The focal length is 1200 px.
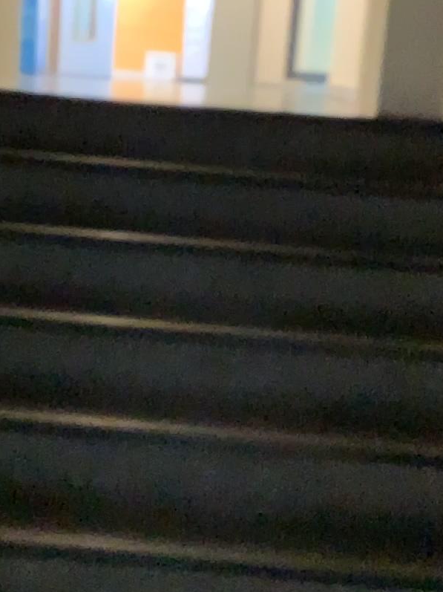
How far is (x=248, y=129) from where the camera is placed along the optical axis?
3.57m

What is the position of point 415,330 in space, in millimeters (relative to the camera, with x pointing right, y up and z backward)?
(486, -86, -3028)

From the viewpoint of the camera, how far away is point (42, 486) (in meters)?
2.54

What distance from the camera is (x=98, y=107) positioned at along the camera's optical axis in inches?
141

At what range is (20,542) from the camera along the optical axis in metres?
2.41

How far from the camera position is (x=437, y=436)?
2.75 meters

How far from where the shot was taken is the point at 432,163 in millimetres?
3560

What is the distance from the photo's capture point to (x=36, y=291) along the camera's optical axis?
3.02 m

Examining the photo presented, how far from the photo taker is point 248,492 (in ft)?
8.45

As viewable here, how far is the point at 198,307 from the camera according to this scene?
304 cm
